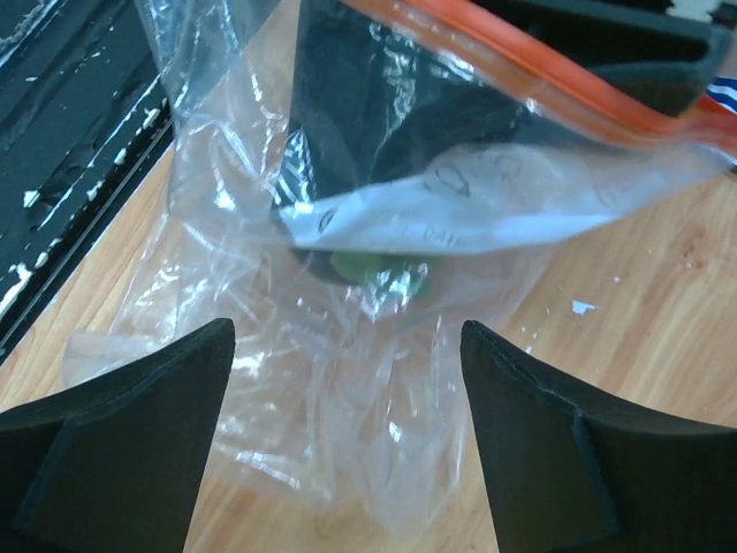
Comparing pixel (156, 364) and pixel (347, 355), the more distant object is pixel (347, 355).
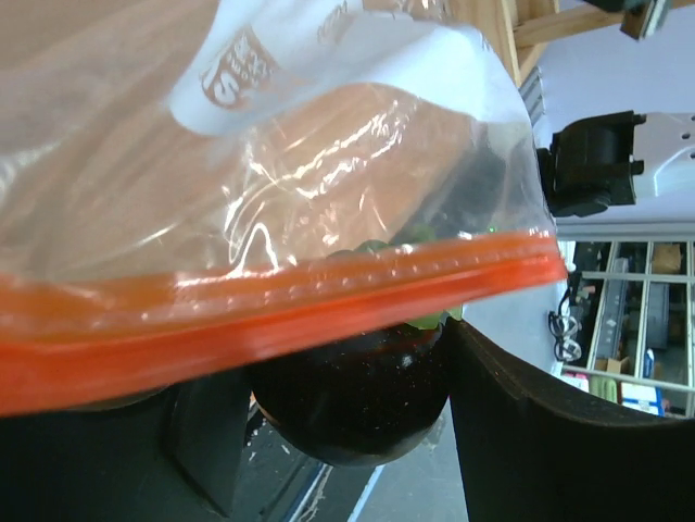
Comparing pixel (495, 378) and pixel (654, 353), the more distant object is pixel (654, 353).
